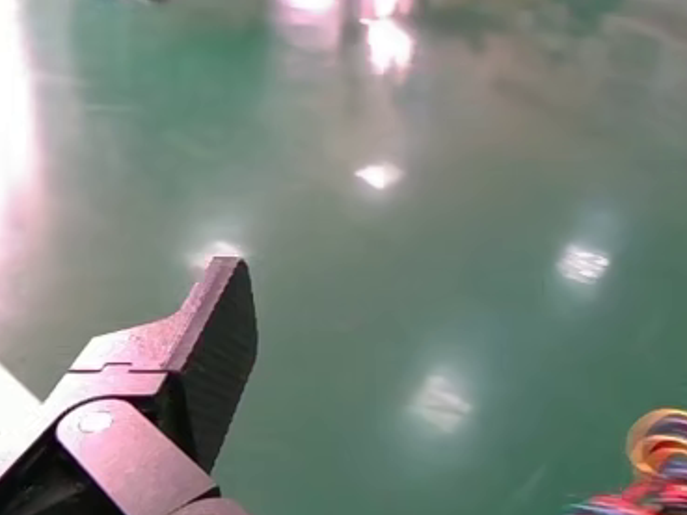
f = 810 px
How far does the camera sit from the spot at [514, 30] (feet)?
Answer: 12.5
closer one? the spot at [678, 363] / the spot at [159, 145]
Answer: spot at [678, 363]
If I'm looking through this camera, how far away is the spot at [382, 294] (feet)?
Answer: 6.7
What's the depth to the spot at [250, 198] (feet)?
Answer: 7.8
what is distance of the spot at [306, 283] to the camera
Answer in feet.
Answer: 6.8
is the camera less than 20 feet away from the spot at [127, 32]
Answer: Yes
